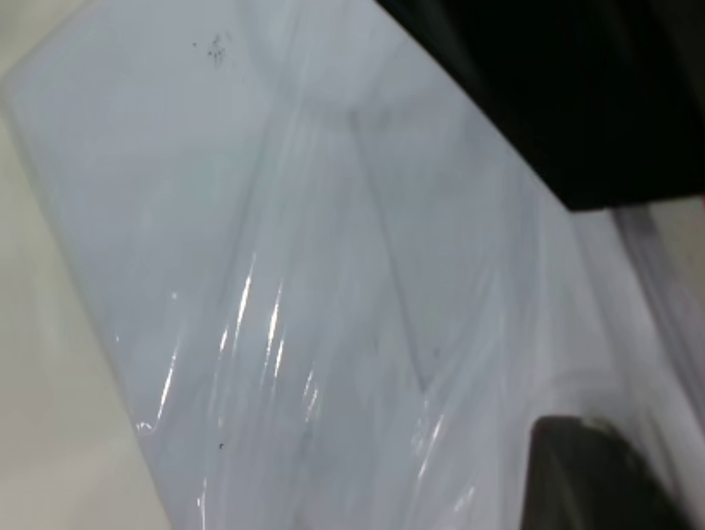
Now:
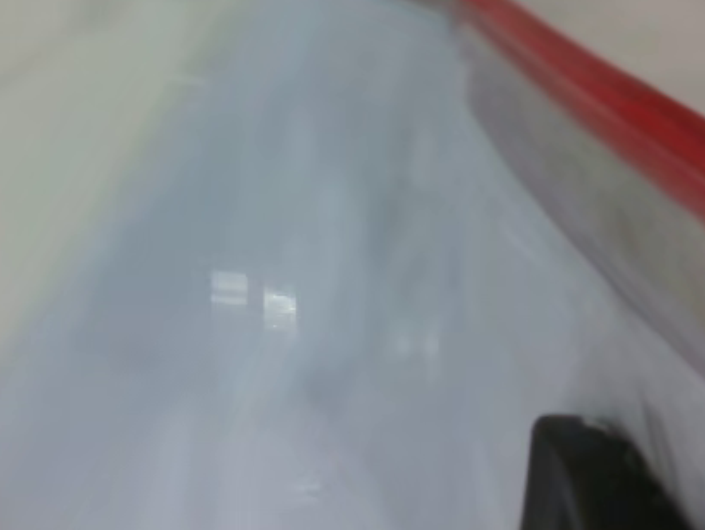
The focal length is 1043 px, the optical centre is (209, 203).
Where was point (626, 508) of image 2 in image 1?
on the gripper
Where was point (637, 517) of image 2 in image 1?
on the gripper
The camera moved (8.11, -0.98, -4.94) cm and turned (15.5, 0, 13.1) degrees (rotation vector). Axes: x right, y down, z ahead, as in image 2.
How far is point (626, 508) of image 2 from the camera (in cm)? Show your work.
Match in image 1: it moves with the camera, so can't triangulate
Depth by eye ≈ 10.0 cm
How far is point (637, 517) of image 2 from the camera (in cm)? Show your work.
Match in image 1: it moves with the camera, so can't triangulate
Depth by eye ≈ 9.9 cm
